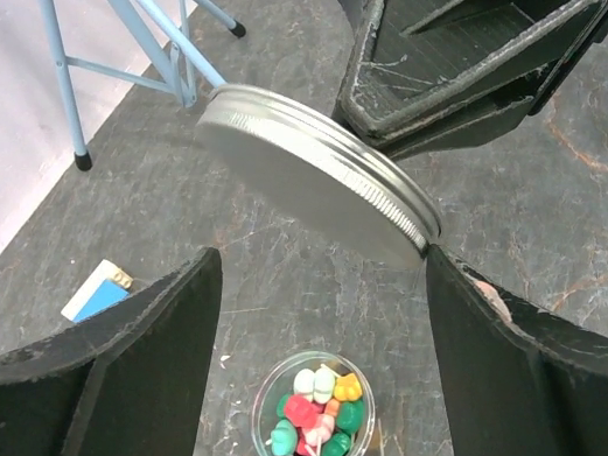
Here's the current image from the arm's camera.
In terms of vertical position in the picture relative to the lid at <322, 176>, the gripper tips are further down.
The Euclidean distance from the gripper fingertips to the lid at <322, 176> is 4.0 centimeters.
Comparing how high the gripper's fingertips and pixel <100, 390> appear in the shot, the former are higher.
